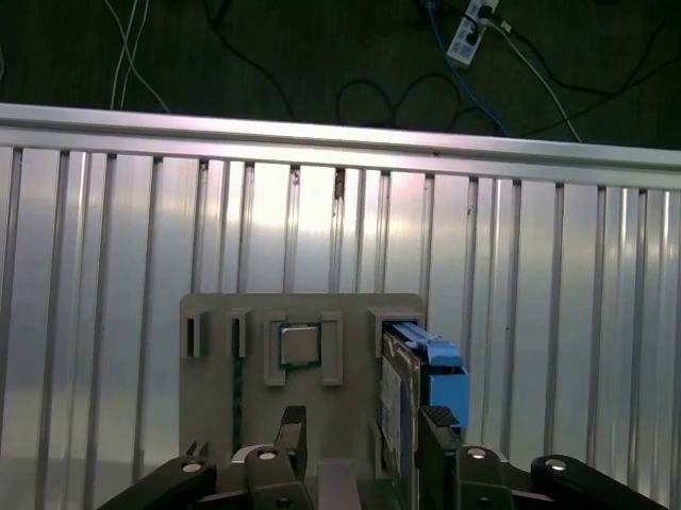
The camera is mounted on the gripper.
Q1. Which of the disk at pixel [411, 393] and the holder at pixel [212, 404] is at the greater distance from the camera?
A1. The holder

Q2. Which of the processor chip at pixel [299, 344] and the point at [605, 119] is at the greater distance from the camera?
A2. The point at [605, 119]

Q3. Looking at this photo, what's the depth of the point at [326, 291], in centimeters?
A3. 37.0 cm

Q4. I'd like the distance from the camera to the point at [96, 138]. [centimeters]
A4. 36.5 cm

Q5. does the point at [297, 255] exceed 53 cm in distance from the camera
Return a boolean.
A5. False

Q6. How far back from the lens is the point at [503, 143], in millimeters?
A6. 378 mm

